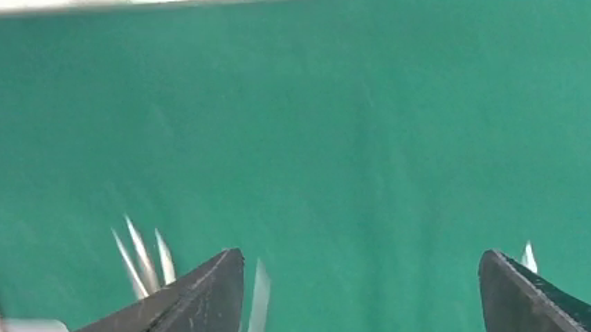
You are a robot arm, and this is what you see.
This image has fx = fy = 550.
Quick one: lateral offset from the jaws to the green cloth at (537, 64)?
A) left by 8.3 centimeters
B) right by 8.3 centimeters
B
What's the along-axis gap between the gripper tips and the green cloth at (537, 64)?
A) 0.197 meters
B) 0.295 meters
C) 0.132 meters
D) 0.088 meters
C
